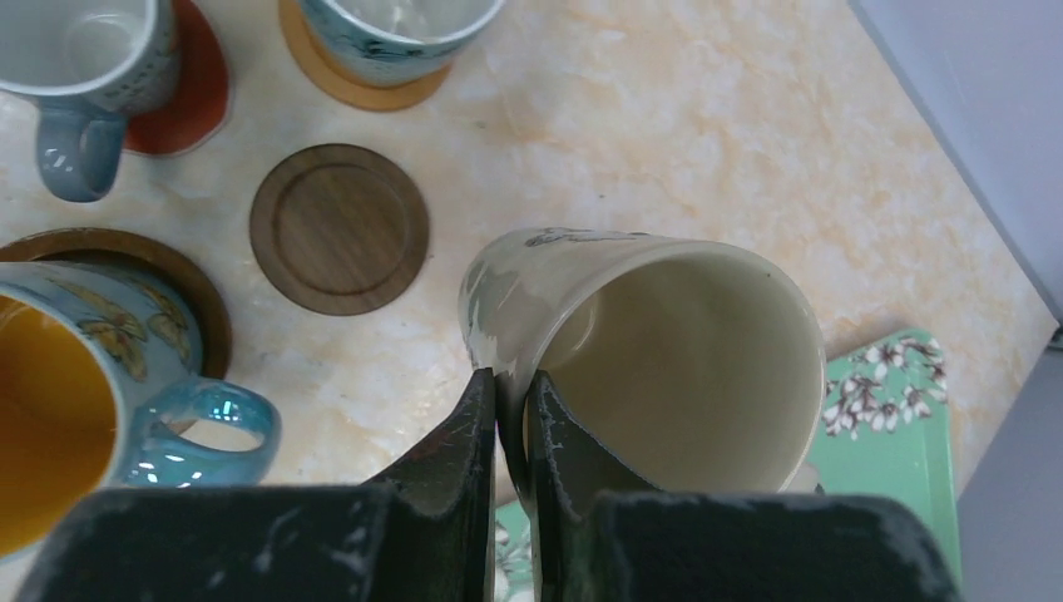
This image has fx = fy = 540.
Let's figure out how wide the dark brown coaster at (337, 210) is. In centimetres, please. Tell me briefly.
Answer:
Roughly 9 centimetres.
The blue cup at (90, 57) and the dark brown coaster at (337, 210): distance? In centimetres, please. Tell me briefly.
Answer:
Straight line: 12 centimetres.
